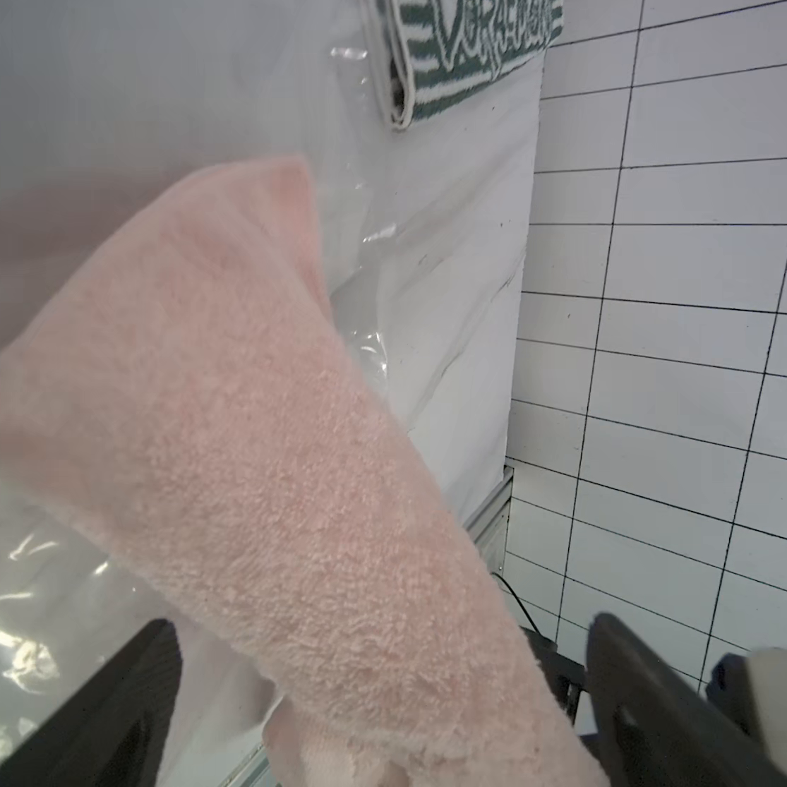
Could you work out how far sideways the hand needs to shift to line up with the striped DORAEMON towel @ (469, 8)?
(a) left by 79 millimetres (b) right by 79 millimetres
(b) right by 79 millimetres
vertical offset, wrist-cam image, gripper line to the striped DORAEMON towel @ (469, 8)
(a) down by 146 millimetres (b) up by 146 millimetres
(b) up by 146 millimetres
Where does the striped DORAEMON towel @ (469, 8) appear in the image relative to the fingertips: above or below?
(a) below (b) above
(b) above
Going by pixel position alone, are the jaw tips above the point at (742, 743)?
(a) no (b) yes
(b) yes
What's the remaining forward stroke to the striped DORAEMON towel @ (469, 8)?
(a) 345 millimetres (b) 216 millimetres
(a) 345 millimetres
